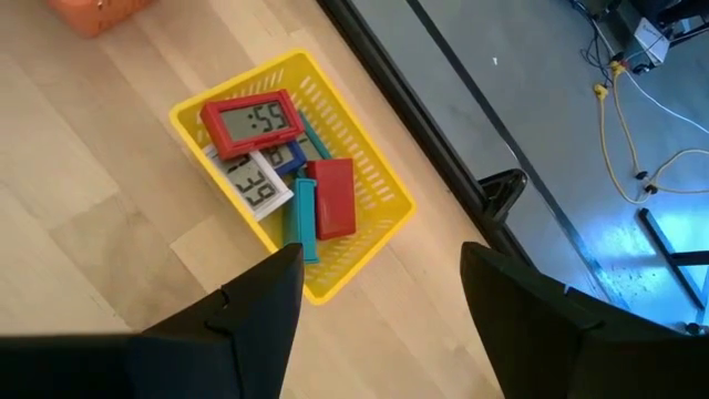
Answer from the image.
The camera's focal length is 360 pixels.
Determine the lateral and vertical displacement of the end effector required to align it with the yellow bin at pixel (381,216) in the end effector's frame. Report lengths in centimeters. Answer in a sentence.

To center the yellow bin at pixel (381,216) on the tool axis, the gripper moves 1.3cm right and 6.3cm down.

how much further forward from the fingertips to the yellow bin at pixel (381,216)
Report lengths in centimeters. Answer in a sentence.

In the gripper's forward direction, the gap from the tips to the yellow bin at pixel (381,216) measures 17.7cm.

